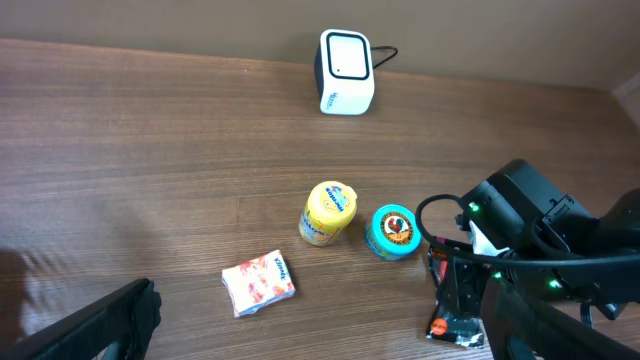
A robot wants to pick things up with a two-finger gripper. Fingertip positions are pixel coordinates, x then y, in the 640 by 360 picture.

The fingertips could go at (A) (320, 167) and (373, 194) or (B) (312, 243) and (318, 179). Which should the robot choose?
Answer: B

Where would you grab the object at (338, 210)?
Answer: [[301, 195], [355, 228]]

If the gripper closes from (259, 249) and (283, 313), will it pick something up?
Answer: Yes

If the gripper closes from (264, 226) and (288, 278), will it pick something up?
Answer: No

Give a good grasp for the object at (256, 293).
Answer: [[246, 257], [269, 315]]

